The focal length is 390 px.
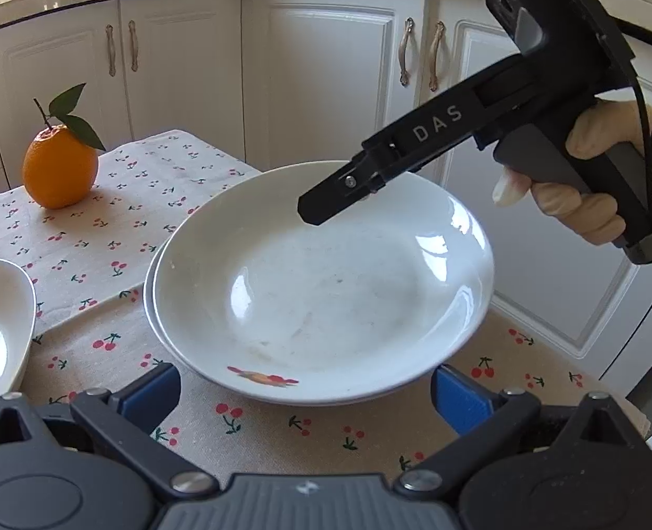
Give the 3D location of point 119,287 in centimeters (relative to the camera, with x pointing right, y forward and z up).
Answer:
(-13.9, 23.7, -1.5)

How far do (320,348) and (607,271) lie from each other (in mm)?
664

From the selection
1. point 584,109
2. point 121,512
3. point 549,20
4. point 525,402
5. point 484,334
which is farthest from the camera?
point 484,334

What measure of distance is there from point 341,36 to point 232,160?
557 mm

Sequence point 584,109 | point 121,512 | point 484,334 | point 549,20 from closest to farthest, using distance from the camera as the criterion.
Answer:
point 121,512, point 549,20, point 584,109, point 484,334

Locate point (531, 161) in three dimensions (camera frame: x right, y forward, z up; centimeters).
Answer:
(10.6, 17.6, 5.3)

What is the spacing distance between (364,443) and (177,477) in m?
0.123

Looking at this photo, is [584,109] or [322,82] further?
[322,82]

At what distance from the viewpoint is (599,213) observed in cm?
16.3

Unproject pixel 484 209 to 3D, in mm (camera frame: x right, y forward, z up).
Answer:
(318, 732, 111)

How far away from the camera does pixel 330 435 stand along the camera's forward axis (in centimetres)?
16.8

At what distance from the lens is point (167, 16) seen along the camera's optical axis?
32.52 inches

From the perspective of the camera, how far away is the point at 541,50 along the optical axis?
132 mm

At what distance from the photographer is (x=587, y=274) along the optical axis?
61.6 centimetres

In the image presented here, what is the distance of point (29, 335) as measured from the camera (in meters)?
0.155

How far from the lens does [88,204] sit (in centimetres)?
32.6

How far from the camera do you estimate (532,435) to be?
3.17 inches

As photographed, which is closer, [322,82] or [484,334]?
[484,334]

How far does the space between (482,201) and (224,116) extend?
81.7cm

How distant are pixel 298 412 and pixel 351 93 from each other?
80.6cm

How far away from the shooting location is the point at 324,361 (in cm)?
16.3

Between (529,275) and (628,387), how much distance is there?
338mm
